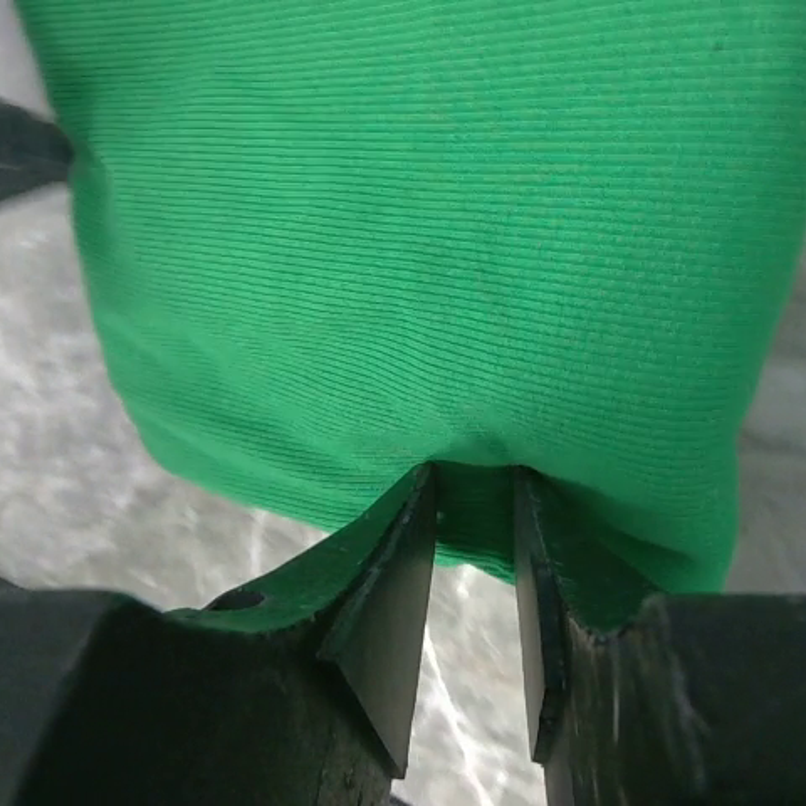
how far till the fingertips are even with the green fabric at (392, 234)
22 millimetres
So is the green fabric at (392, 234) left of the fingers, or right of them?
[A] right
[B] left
[B] left
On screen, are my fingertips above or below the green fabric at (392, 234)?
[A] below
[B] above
[A] below
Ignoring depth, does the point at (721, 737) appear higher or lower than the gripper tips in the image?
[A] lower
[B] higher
[A] lower
